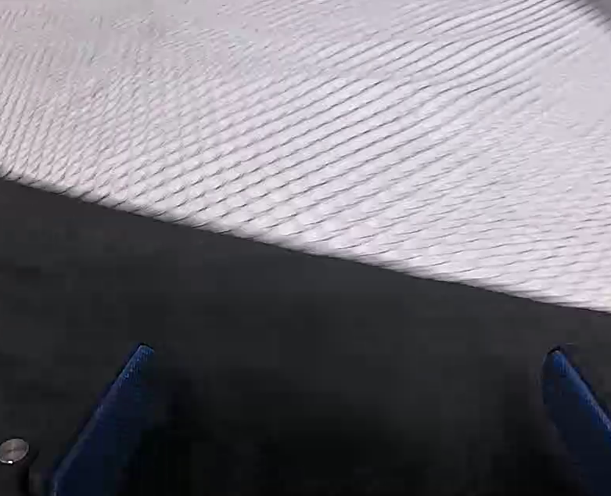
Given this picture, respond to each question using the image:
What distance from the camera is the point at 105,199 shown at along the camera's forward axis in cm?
20.1

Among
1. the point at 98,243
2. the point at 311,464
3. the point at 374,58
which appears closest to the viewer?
the point at 311,464

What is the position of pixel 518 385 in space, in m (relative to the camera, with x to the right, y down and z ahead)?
(0.068, 0.046, 0.142)

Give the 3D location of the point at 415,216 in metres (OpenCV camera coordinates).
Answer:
(0.045, -0.013, 0.195)

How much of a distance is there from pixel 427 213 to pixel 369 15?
16.6 centimetres

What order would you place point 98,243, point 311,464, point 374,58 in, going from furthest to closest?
point 374,58 → point 98,243 → point 311,464

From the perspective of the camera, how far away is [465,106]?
0.24 metres

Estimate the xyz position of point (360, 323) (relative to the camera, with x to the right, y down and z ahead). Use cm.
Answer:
(1.8, 2.5, 15.8)

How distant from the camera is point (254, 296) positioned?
0.537 ft

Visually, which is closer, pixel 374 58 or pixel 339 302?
pixel 339 302

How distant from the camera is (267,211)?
0.20 meters

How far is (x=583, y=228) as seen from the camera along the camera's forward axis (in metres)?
0.19

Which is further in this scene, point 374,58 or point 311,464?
point 374,58

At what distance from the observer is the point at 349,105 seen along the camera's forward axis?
0.24 meters

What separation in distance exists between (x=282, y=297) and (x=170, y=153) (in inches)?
3.87

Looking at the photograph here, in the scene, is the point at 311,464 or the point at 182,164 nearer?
the point at 311,464

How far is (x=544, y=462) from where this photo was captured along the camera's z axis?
12.3 centimetres

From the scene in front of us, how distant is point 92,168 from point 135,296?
86mm

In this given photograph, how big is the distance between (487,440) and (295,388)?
2.36 inches

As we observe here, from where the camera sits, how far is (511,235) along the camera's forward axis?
191 mm

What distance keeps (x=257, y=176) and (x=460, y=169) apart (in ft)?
0.30

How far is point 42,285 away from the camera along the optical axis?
0.16 metres

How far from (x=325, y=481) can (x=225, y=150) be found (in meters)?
0.15
